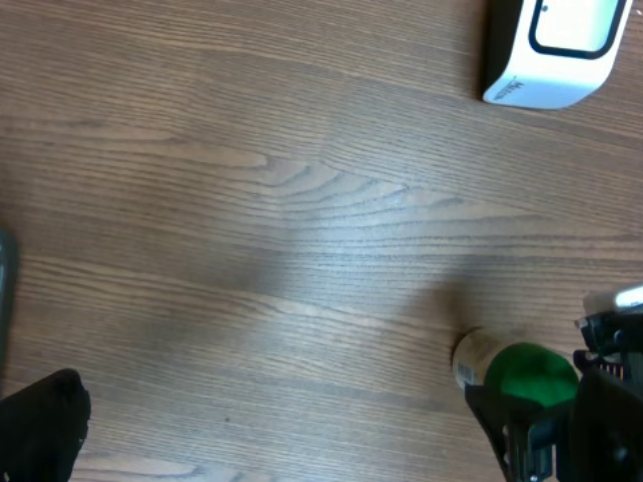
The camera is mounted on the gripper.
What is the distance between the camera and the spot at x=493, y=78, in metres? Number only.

0.386

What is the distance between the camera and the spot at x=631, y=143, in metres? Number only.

0.438

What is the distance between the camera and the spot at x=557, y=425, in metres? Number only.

0.258

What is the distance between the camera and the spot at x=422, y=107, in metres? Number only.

0.408

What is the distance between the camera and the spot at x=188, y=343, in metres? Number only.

0.379

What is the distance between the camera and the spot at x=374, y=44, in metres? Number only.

0.401

